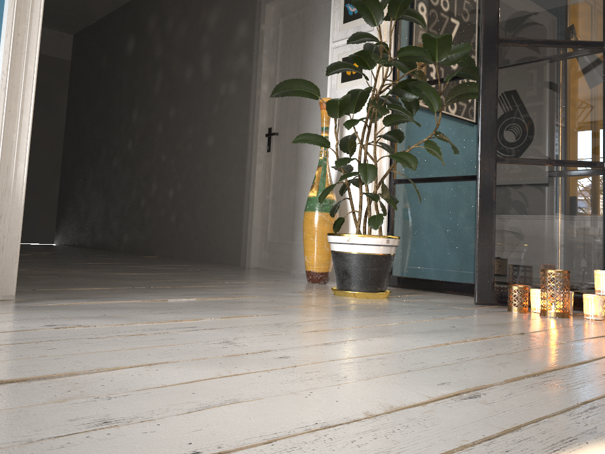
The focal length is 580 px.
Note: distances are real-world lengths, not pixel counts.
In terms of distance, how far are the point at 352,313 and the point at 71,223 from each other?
639 centimetres

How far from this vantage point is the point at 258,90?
4.87 meters

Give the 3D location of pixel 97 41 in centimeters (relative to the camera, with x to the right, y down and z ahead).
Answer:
(-270, -243, 748)

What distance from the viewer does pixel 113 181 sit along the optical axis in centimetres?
681

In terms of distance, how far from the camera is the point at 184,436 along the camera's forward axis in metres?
0.77

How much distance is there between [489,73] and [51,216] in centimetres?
703

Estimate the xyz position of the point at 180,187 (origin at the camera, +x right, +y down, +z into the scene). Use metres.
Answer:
(-1.18, -0.39, 5.64)

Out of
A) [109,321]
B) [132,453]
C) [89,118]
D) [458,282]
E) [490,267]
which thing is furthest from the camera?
[89,118]

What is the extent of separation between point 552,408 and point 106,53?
7306 millimetres

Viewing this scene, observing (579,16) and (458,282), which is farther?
(458,282)

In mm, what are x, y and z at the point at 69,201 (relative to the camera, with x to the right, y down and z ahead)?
(-3115, -341, 7784)

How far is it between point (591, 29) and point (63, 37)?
294 inches

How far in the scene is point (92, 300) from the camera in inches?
83.5

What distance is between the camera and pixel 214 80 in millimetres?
5310

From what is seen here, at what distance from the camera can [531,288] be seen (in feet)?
8.49

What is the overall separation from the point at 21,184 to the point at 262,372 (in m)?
1.48

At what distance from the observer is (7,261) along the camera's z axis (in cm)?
215

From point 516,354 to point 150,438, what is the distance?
40.3 inches

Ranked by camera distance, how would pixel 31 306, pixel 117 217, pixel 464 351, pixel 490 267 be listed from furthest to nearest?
pixel 117 217
pixel 490 267
pixel 31 306
pixel 464 351

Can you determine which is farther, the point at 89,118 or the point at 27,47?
the point at 89,118

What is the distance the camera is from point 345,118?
3673 mm

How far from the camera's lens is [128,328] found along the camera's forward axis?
62.6 inches

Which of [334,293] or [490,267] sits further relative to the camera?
[334,293]
